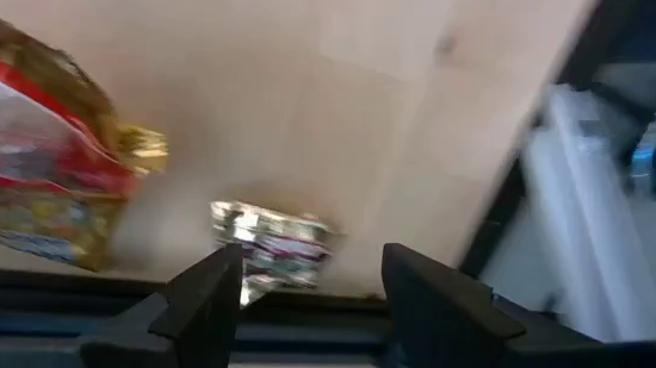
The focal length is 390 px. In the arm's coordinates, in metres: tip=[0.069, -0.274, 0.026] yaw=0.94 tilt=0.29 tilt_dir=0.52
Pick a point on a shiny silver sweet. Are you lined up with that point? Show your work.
Shiny silver sweet: pixel (274, 245)
Spot straight below the gripper: (283, 201)
Error right in the picture ≈ -0.004 m
Error up in the picture ≈ -0.018 m
Picture right, in the arm's axes = (cos(yaw), sin(yaw)) = (cos(0.94), sin(0.94)) = (0.590, 0.808)
Picture up, in the arm's axes = (-sin(yaw), cos(yaw)) = (-0.808, 0.590)
Move = error right × picture right + error up × picture up = -0.004 × (0.590, 0.808) + (-0.018) × (-0.808, 0.590) = (0.012, -0.014) m
Target = tip + move = (0.069, -0.274) + (0.012, -0.014) = (0.081, -0.288) m
Distance to move = √(0.012² + (-0.014)²) = 0.018 m
Lined up (within 0.02 m)? 0.018 < 0.02, so yes
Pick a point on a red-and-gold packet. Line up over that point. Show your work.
Red-and-gold packet: pixel (12, 156)
Spot straight below the gripper: (283, 201)
Error right in the picture ≈ -0.078 m
Error up in the picture ≈ 0.030 m
Picture right, in the arm's axes = (cos(yaw), sin(yaw)) = (cos(0.94), sin(0.94)) = (0.590, 0.808)
Picture up, in the arm's axes = (-sin(yaw), cos(yaw)) = (-0.808, 0.590)
Move = error right × picture right + error up × picture up = -0.078 × (0.590, 0.808) + 0.030 × (-0.808, 0.590) = (-0.070, -0.045) m
Target = tip + move = (0.069, -0.274) + (-0.070, -0.045) = (-0.001, -0.319) m
Distance to move = √((-0.070)² + (-0.045)²) = 0.083 m
Already lined up (within 0.02 m)? 0.083 ≥ 0.02, so no
